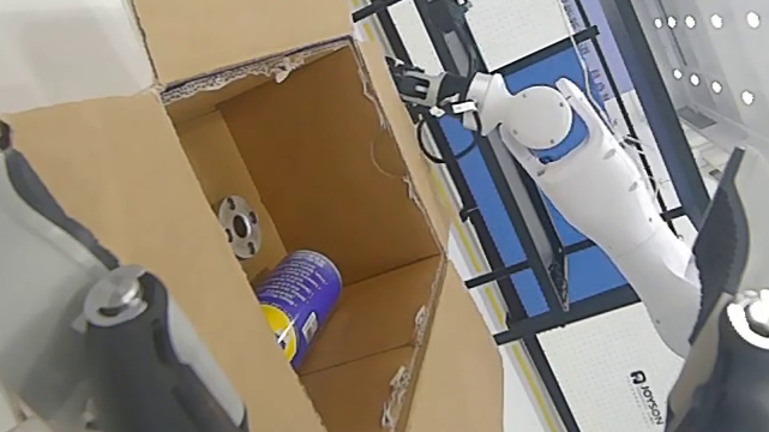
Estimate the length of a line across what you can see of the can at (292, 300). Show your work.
Physical size: about 6.2 cm
Opposite edges: (259, 280), (325, 320)
Apparent size = sqrt((325 - 259)^2 + (320 - 280)^2) = 77 px
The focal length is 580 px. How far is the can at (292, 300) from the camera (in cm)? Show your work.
Distance from the camera = focal length * physical size / apparent size = 580 * 6.2 / 77 = 46.7 cm
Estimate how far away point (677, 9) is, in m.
6.498
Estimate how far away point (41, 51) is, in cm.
38.8
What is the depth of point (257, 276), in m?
0.511
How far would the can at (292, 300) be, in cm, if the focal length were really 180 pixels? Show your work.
Distance from the camera = focal length * physical size / apparent size = 180 * 6.2 / 77 = 14.5 cm
